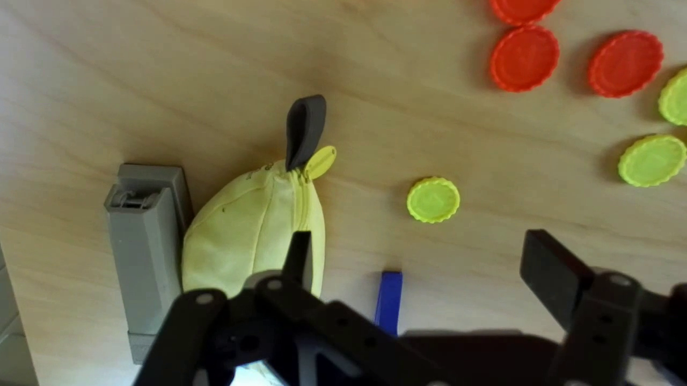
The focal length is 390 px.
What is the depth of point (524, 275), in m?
0.159
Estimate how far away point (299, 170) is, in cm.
20.7
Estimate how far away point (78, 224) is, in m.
0.286
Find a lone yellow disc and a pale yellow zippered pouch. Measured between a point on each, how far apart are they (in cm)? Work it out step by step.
Lone yellow disc: at (432, 200), depth: about 24.6 cm
Pale yellow zippered pouch: at (243, 225), depth: about 22.4 cm
Gap across the image: about 11.3 cm
Depth gap = 24.6 - 22.4 = 2.2 cm
Total distance = sqrt(gap across the image^2 + depth gap^2) = sqrt(11.3^2 + 2.2^2) = 11.5 cm
